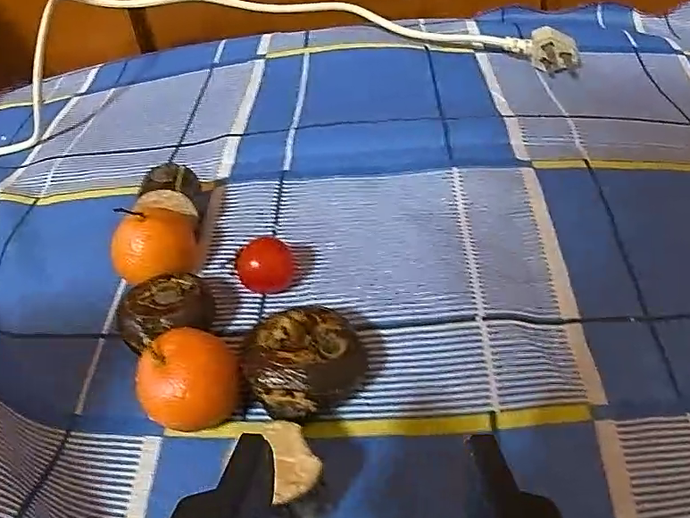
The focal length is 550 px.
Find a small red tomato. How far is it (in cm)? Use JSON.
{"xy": [265, 265], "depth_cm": 23.5}
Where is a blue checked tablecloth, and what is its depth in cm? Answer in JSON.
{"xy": [645, 249], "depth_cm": 24.5}
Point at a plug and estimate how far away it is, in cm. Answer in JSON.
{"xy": [554, 50], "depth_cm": 35.3}
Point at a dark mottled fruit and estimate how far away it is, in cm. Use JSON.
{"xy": [302, 360], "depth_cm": 19.3}
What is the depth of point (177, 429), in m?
0.192
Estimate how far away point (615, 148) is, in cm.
29.8
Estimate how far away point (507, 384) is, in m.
0.204
